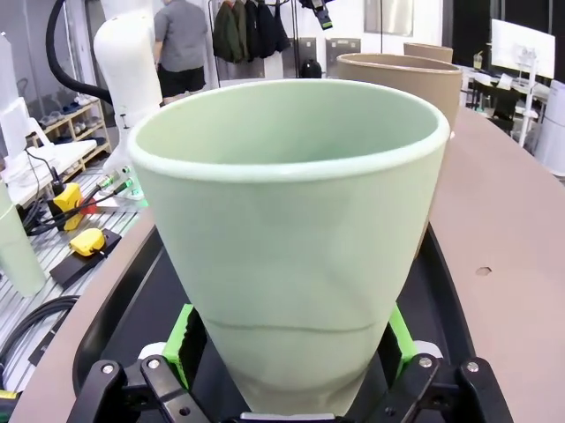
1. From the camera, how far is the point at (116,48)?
I'd estimate 446 millimeters.
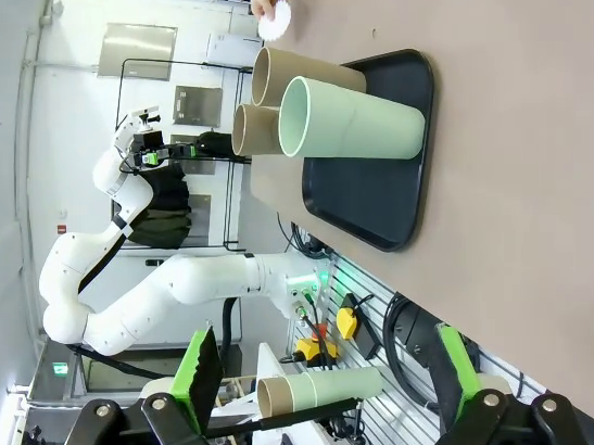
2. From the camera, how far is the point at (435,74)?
I'd estimate 427 millimeters.
